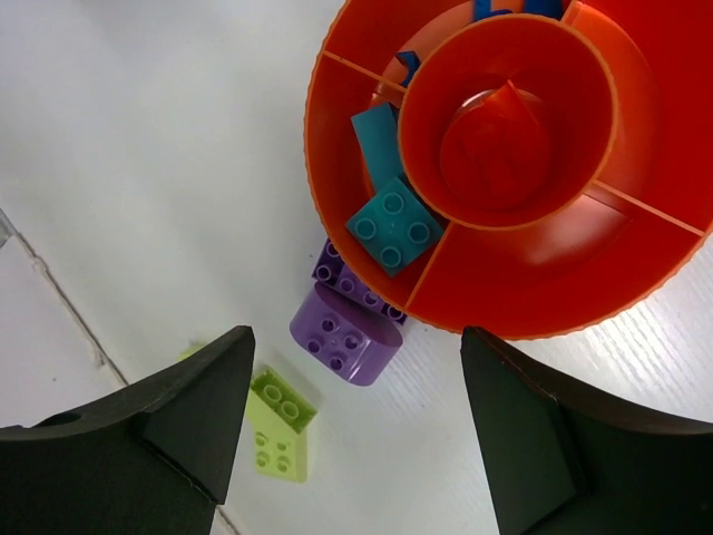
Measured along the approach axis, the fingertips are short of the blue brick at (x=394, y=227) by 53 millimetres.
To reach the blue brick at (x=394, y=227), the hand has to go right.
